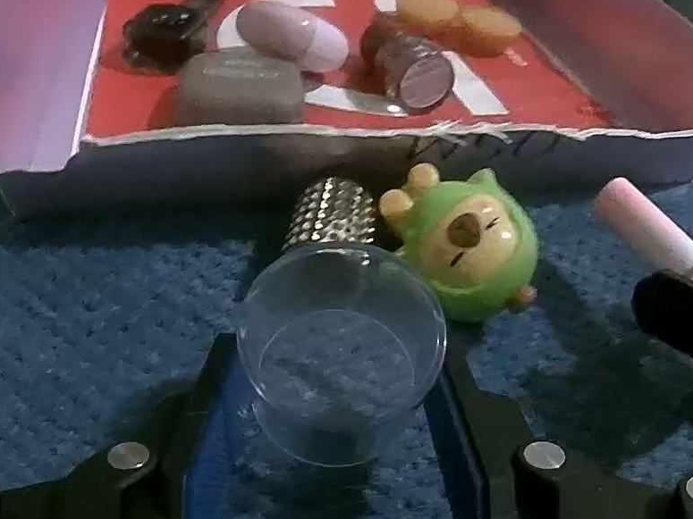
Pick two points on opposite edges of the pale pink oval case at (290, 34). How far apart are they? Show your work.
Physical span ≈ 5.2 cm
Edge pixels: (238, 13), (345, 58)
Span in pixels = sqrt((345 - 238)^2 + (58 - 13)^2) = 116 px
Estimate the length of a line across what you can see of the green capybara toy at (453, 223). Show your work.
Physical span ≈ 5.2 cm
Edge pixels: (411, 169), (520, 307)
Span in pixels = sqrt((520 - 411)^2 + (307 - 169)^2) = 176 px
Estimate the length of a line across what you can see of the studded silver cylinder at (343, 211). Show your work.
Physical span ≈ 2.5 cm
Edge pixels: (291, 216), (376, 209)
Span in pixels = sqrt((376 - 291)^2 + (216 - 209)^2) = 85 px
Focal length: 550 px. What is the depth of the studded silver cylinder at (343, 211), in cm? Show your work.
Distance = focal length * physical span / span in pixels = 550 * 2.5 / 85 = 16.2 cm
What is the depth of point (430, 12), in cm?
30.1
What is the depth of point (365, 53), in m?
0.261
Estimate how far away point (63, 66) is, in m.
0.234
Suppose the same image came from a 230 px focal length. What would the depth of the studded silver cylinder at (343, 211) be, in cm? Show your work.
Distance = focal length * physical span / span in pixels = 230 * 2.5 / 85 = 6.8 cm
